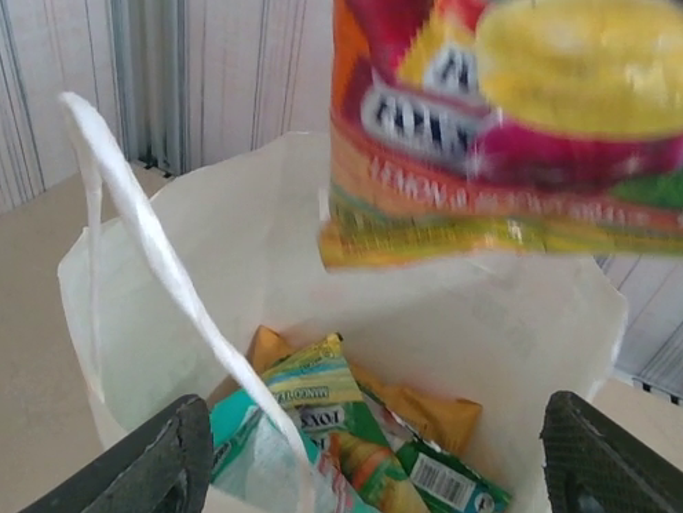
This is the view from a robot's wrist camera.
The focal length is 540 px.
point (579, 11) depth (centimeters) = 10
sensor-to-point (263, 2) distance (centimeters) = 54
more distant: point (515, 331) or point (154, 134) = point (154, 134)
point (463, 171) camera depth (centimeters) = 12
